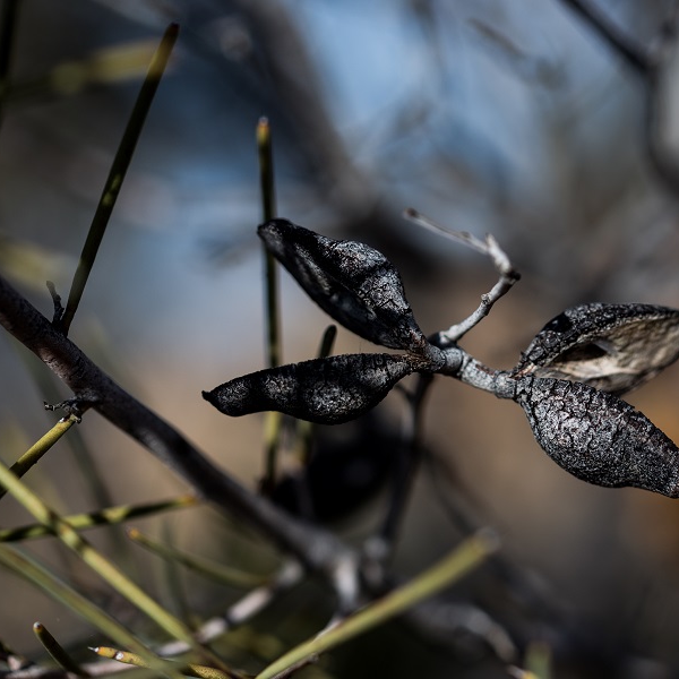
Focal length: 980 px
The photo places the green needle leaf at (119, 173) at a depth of 5in.
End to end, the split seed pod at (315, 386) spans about 1in.
